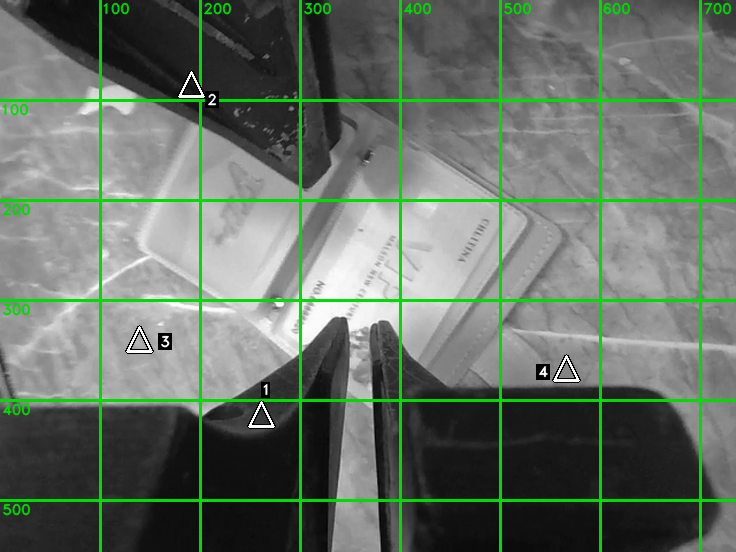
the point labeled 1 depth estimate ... 74 millimeters
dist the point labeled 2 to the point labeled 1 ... 92 millimeters
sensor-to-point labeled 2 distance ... 120 millimeters
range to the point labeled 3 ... 221 millimeters
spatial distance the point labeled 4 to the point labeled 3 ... 195 millimeters
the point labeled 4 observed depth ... 169 millimeters
